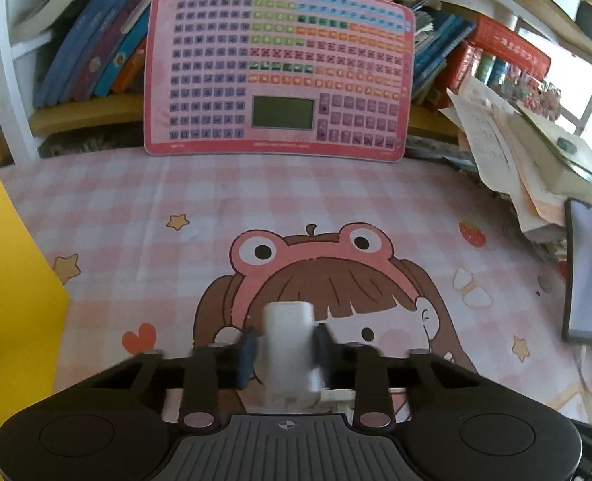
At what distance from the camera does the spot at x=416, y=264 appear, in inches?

10.0 in

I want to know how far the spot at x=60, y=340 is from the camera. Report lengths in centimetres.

15.5 cm

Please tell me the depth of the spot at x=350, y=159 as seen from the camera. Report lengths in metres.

0.355 m

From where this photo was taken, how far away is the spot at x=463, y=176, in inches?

15.1 in

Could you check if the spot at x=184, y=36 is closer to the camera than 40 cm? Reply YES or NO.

YES

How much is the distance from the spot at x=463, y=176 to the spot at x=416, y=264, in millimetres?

223 mm

